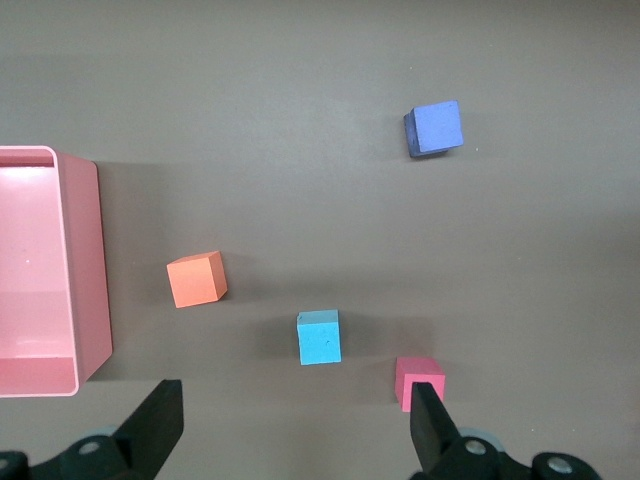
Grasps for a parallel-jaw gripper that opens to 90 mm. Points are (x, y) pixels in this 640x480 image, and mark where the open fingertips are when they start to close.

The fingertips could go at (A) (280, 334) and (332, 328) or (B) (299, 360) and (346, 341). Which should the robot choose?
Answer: B

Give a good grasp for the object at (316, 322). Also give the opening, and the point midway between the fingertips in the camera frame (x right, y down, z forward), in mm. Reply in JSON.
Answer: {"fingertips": [[293, 337], [345, 334]], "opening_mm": 77, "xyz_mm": [-5, 134, 568]}

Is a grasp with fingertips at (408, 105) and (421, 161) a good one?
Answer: Yes

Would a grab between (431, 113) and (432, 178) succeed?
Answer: No

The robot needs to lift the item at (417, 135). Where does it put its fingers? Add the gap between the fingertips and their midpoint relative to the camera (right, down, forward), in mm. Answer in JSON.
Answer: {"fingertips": [[430, 100], [442, 158]], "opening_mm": 80, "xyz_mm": [157, -158, 535]}

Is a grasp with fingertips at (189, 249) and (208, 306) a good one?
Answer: Yes

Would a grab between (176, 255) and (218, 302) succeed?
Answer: Yes

